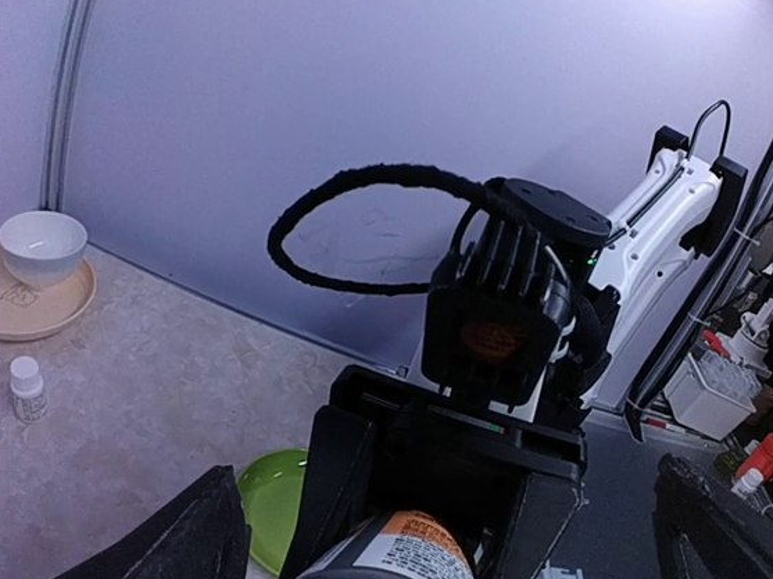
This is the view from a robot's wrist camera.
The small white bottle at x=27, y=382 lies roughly 0.424 m from the fingertips.
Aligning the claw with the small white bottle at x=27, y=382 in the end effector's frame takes 0.361 m left and 0.149 m down.
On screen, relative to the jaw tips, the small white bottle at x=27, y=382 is higher.
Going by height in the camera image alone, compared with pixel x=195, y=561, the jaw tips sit higher.
